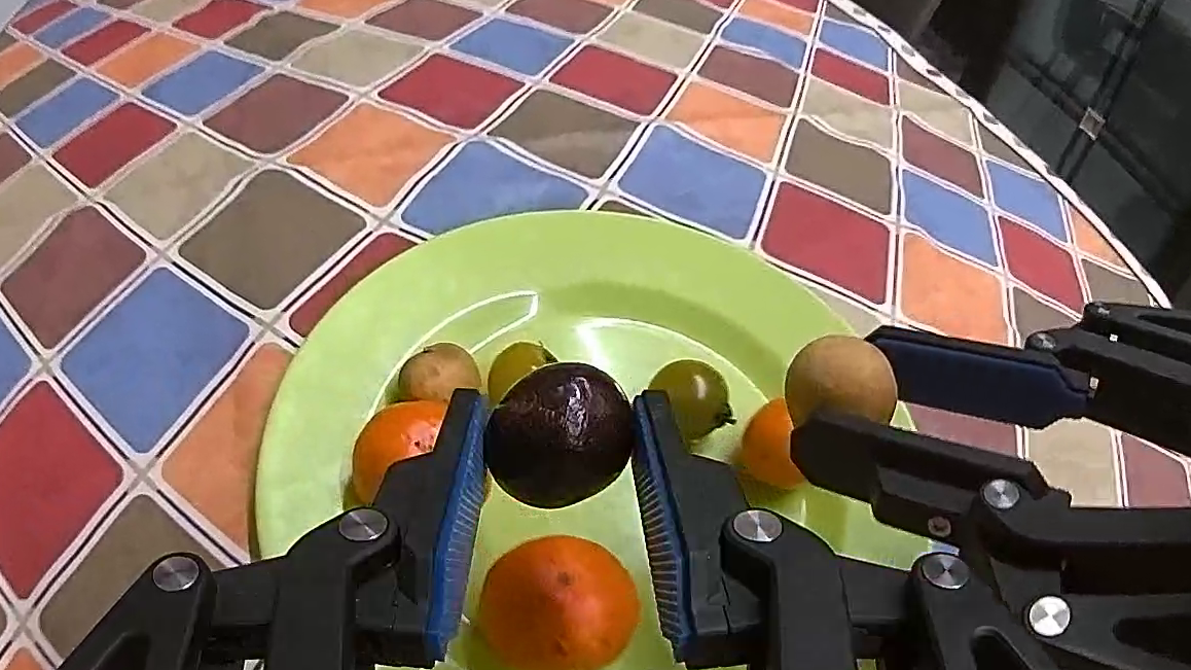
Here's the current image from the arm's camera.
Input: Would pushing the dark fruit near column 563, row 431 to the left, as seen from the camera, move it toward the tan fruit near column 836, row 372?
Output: no
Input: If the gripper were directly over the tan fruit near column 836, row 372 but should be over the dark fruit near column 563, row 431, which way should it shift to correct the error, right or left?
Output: left
